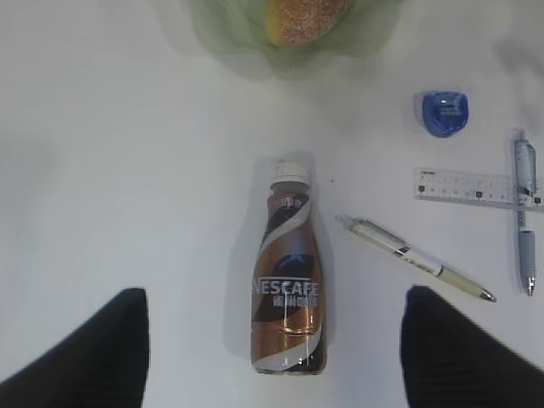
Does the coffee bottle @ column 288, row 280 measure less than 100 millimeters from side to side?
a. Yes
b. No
a

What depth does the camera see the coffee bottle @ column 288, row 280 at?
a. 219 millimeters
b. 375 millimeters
b

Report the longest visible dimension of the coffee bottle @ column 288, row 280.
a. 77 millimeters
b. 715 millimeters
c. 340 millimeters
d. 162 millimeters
d

